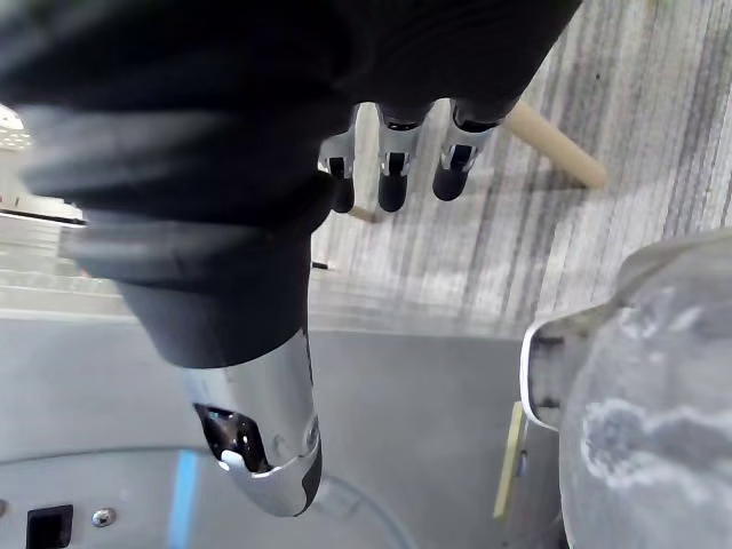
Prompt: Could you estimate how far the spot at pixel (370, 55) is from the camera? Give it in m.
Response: 0.063 m

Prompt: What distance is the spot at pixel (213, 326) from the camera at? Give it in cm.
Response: 5.9 cm

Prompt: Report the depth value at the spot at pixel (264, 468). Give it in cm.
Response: 7.3 cm

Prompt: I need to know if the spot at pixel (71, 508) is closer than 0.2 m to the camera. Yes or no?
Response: Yes

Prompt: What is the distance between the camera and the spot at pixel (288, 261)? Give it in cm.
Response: 6.0 cm

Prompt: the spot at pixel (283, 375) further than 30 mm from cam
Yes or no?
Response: Yes

